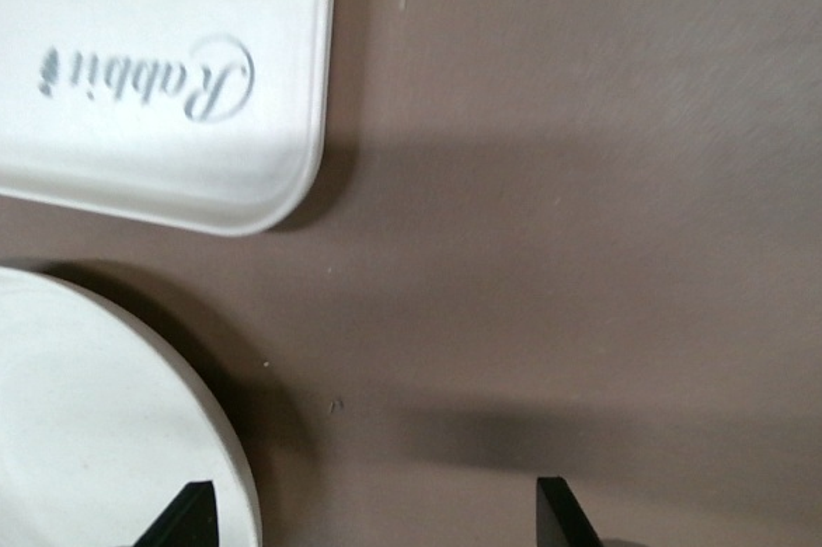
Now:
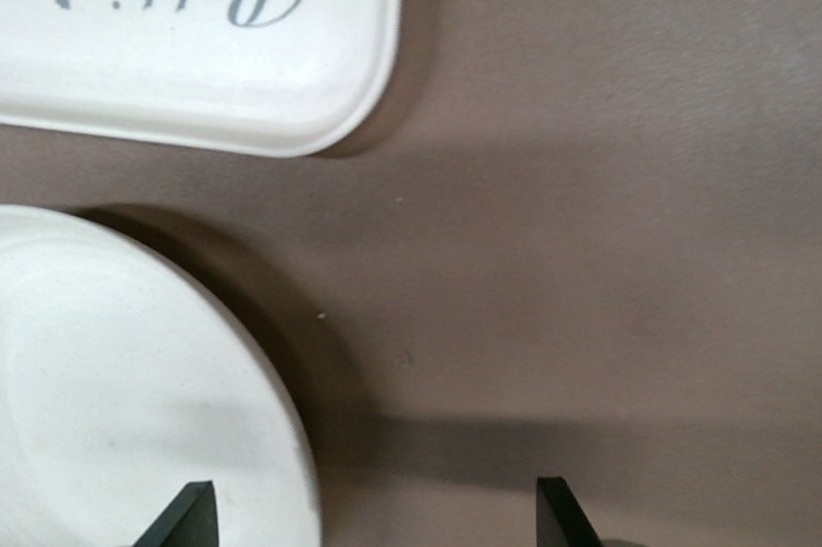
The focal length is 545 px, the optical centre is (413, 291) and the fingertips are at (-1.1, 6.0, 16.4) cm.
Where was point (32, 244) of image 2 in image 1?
[17, 293]
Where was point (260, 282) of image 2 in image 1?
[214, 334]
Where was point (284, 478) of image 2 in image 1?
[233, 501]
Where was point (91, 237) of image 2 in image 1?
[64, 291]
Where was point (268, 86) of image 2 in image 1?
[219, 171]
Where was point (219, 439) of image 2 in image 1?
[177, 465]
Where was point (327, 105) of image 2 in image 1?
[269, 190]
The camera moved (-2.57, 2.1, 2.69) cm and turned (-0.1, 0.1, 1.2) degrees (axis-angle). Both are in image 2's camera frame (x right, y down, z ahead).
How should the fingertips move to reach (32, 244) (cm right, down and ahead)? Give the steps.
Same point in image 1: (17, 293)
Lens distortion: small
Without the rotation = (17, 293) rotated by (0.1, -0.1, -1.2) degrees = (16, 300)
Disparity in y = 300 − 244 = 56 px
Pixels from centre = 300 − 291 = 9 px
Depth = (focal length × move down − pixels from centre × move ahead) ÷ disparity = (545 × 2.1 − 9 × 2.69) ÷ 56 = (1144.5 − 24.21) ÷ 56 = 1120.29 ÷ 56 = 20.0 cm
Right of the camera = (x − centre x) × depth ÷ focal length = (32 − 413) × 20.0 ÷ 545 = -14.0 cm
Down from the camera = (y − centre y) × depth ÷ focal length = (244 − 291) × 20.0 ÷ 545 = -1.7 cm
From the fingertips = (right, down, depth) − fingertips = (-14.0, -1.7, 20.0) − (-1.1, 6.0, 16.4) = (-12.9, -7.7, 3.6) cm
Between the fingers? no
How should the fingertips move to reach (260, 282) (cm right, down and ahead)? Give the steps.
Same point in image 1: (214, 334)
Lens distortion: small
Without the rotation = (214, 334) rotated by (0.1, -0.1, -1.2) degrees = (214, 337)
Disparity in y = 337 − 282 = 55 px
Pixels from centre = 337 − 291 = 46 px
Depth = (focal length × move down − pixels from centre × move ahead) ÷ disparity = (545 × 2.1 − 46 × 2.69) ÷ 55 = (1144.5 − 123.74) ÷ 55 = 1020.76 ÷ 55 = 18.6 cm
Right of the camera = (x − centre x) × depth ÷ focal length = (260 − 413) × 18.6 ÷ 545 = -5.2 cm
Down from the camera = (y − centre y) × depth ÷ focal length = (282 − 291) × 18.6 ÷ 545 = -0.3 cm
From the fingertips = (right, down, depth) − fingertips = (-5.2, -0.3, 18.6) − (-1.1, 6.0, 16.4) = (-4.1, -6.3, 2.2) cm
Between the fingers? no
